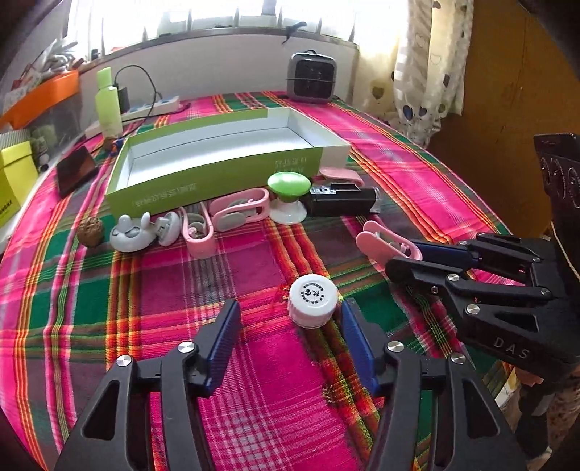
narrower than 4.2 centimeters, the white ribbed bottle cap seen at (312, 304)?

Yes.

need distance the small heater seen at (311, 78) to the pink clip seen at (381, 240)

Straight-line distance, the small heater seen at (311, 78) to the pink clip seen at (381, 240): 47.7 centimeters.

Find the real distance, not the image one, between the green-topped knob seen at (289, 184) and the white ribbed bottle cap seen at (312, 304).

A straight line from the green-topped knob seen at (289, 184) to the white ribbed bottle cap seen at (312, 304) would be 9.1 centimeters long.

